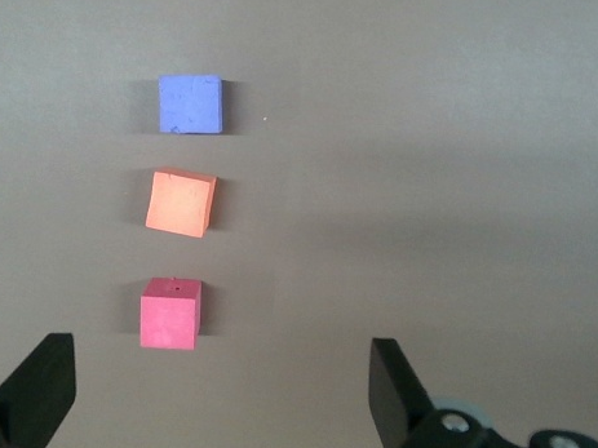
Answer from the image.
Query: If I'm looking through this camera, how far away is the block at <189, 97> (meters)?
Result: 0.512 m.
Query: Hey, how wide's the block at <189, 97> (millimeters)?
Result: 62 mm.
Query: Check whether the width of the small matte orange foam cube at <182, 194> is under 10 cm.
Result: Yes.
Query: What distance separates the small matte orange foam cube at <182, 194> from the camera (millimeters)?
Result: 529 mm.
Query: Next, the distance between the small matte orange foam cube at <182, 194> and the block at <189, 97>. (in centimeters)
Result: 10.1 cm.
